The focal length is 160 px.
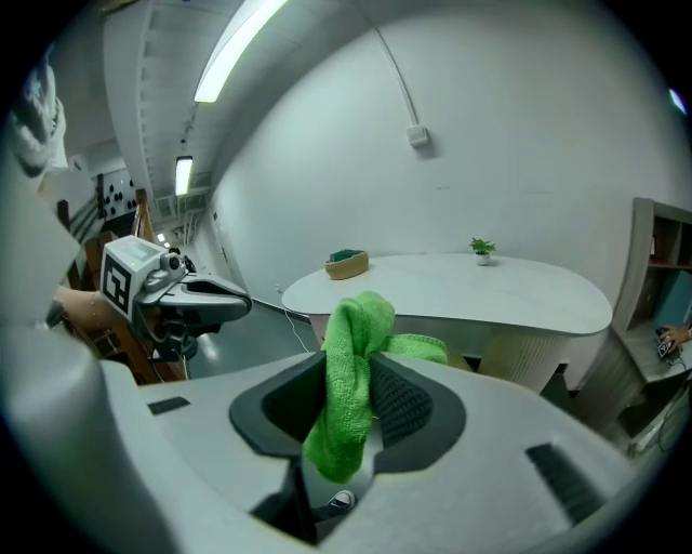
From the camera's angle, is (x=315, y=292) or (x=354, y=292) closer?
(x=354, y=292)

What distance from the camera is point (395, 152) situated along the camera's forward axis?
695mm

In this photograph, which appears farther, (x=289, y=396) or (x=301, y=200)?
(x=301, y=200)

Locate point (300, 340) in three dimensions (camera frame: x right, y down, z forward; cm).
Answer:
(-47.6, 66.3, 150.2)

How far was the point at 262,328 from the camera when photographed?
6.066 ft

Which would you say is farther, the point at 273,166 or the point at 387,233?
the point at 273,166

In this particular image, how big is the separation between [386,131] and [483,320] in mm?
923

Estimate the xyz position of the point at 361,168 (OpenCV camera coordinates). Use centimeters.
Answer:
(7.6, -59.6, 83.0)

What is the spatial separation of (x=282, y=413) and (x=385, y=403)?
0.178 feet

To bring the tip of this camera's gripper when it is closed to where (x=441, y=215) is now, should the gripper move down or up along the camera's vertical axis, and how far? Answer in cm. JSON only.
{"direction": "up", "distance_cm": 32.9}

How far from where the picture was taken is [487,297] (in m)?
0.356

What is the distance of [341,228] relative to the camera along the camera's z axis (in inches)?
42.08

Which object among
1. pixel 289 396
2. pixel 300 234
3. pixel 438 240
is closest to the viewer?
pixel 289 396

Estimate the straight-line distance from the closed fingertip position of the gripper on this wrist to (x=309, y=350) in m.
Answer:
1.423

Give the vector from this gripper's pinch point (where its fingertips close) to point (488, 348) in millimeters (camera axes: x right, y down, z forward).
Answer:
(364, 141, 210)

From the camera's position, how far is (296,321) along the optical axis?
1.828 meters

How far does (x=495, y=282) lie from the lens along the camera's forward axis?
0.401 meters

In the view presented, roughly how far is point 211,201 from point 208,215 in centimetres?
63.2

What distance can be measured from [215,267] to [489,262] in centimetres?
505.1

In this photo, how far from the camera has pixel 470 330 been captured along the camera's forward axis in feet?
1.101

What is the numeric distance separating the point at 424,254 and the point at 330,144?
883mm

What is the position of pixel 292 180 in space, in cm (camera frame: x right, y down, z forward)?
(-44.6, -74.3, 116.0)

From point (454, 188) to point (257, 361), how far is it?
192.2 centimetres

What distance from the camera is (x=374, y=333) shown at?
110 millimetres

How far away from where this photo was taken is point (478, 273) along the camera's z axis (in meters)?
0.483

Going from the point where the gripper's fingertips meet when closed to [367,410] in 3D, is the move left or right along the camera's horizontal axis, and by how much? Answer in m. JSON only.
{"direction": "right", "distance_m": 0.019}

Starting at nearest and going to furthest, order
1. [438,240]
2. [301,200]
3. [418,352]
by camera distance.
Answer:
[418,352] → [438,240] → [301,200]
